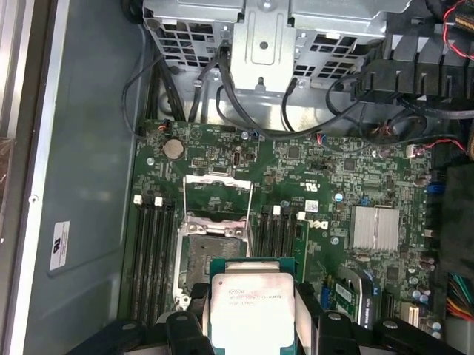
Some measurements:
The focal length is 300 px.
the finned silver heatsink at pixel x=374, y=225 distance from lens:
28.7 cm.
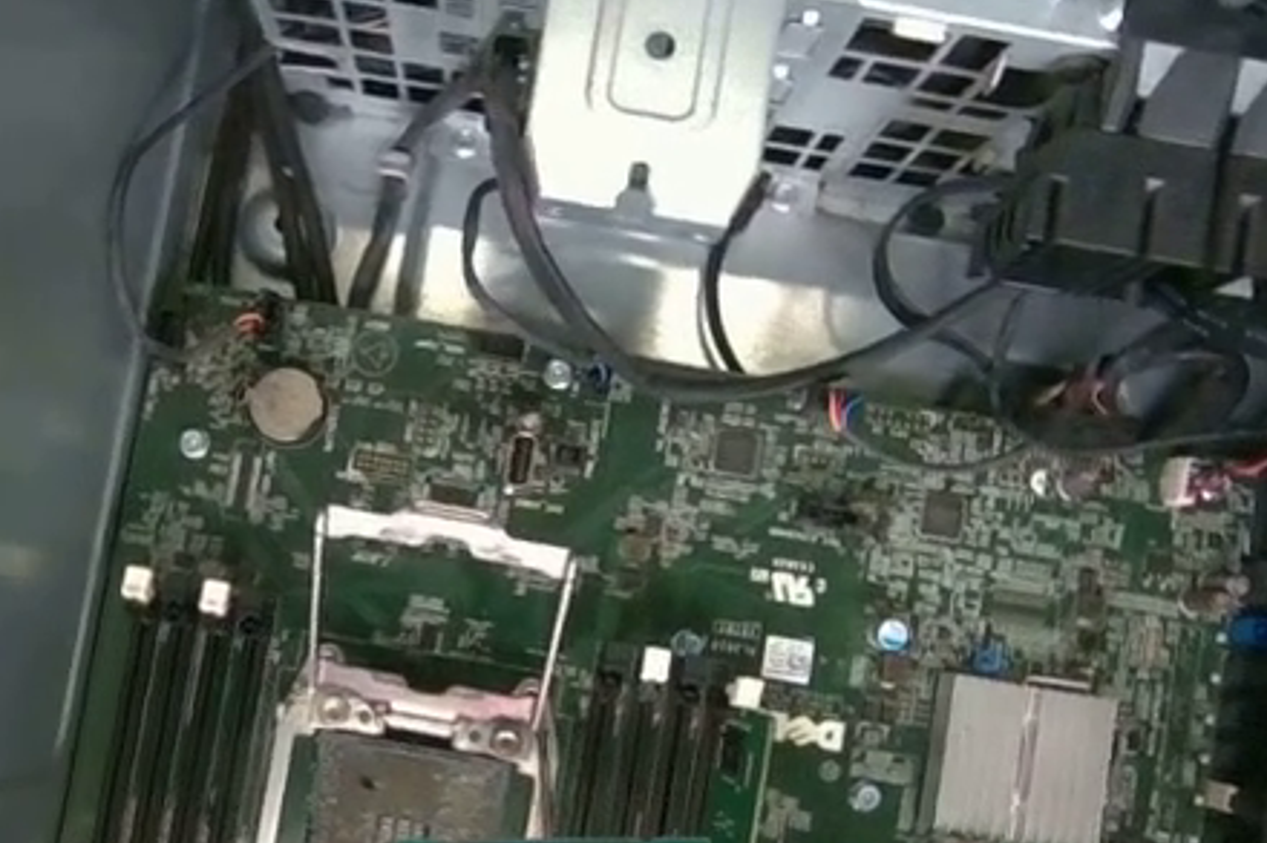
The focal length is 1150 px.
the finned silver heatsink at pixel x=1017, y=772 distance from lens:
29.6 cm.
